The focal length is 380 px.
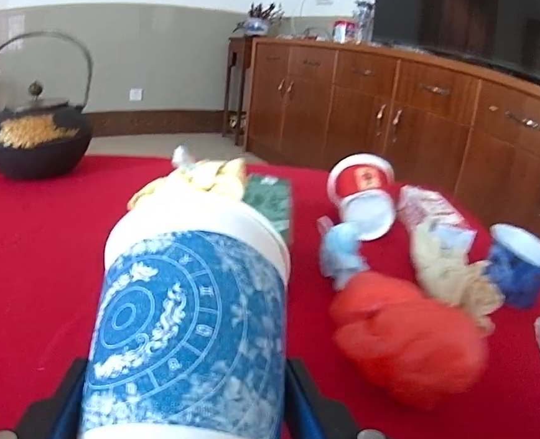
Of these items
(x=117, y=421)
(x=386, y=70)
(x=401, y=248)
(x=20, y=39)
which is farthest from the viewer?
(x=20, y=39)

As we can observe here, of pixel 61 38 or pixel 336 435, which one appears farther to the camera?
pixel 61 38

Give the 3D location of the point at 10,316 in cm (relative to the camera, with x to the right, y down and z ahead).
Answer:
(-16.0, 5.8, 19.1)

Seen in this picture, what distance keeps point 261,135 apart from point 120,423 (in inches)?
90.65

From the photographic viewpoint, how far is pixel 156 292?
0.295 ft

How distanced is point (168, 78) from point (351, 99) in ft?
4.870

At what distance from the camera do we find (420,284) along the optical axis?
308 mm

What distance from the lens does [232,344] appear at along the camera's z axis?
8.5 cm

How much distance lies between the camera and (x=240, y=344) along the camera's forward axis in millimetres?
86

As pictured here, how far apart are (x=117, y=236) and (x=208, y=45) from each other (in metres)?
2.799

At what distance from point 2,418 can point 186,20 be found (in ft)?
9.123

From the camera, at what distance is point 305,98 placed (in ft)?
6.234

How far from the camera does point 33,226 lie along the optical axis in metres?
0.300

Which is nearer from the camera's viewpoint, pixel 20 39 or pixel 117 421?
pixel 117 421

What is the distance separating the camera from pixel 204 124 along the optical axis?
111.24 inches

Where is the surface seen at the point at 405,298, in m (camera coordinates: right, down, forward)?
(0.078, 0.041, 0.201)

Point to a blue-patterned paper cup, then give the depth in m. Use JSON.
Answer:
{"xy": [186, 343], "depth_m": 0.081}

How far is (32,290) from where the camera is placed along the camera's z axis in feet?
0.719
